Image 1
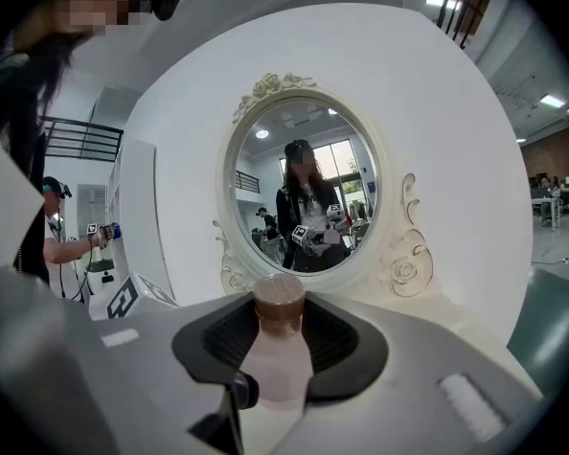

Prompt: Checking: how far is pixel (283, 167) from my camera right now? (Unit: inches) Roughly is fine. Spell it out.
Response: sixteen inches

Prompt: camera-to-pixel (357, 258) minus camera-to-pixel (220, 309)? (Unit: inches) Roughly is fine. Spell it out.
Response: ten inches

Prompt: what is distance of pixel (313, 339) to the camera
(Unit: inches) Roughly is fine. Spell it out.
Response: three inches

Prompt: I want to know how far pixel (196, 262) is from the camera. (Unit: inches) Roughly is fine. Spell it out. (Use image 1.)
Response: twenty-four inches

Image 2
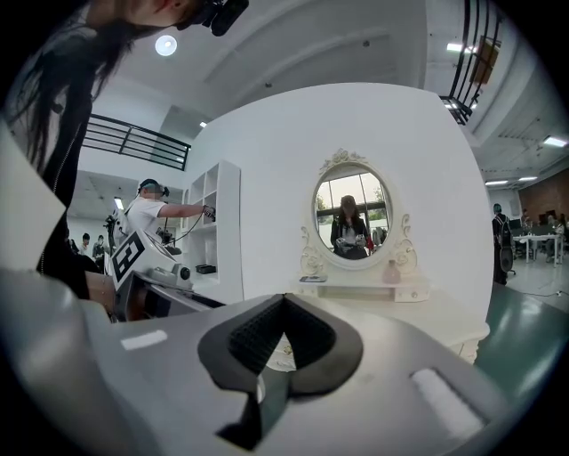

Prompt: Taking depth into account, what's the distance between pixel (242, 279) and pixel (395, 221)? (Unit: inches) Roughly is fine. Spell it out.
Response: fifty-one inches

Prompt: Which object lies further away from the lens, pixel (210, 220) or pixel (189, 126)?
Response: pixel (189, 126)

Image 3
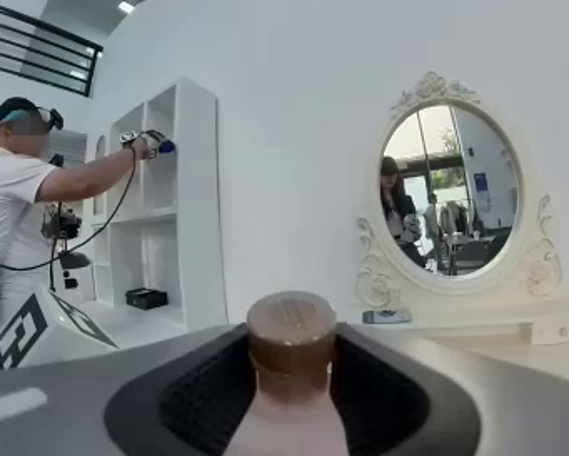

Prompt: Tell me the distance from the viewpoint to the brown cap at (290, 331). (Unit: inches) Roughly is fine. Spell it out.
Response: four inches

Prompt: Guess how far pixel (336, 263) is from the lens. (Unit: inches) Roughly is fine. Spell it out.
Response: thirty-five inches

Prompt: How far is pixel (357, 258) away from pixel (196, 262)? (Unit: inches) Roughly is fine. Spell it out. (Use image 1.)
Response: twenty-six inches

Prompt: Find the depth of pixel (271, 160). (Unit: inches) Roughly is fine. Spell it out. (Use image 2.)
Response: forty-three inches

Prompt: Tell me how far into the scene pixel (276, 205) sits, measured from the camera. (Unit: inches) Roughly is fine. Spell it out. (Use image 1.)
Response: seventeen inches

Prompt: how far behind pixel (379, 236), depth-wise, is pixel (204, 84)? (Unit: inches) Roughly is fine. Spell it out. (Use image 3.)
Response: nineteen inches

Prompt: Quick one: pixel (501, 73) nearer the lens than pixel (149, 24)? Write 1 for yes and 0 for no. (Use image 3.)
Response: 1

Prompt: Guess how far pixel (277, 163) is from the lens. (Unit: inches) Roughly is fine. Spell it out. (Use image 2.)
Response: forty-one inches

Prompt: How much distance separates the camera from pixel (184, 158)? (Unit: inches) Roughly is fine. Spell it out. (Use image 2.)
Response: one hundred eleven inches

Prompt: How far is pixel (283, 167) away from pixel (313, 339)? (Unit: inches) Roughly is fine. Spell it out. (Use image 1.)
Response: seventeen inches

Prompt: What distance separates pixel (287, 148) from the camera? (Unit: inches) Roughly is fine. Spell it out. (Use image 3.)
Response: thirty-nine inches

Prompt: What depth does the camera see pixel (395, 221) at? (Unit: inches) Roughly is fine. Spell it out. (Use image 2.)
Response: twenty-two inches

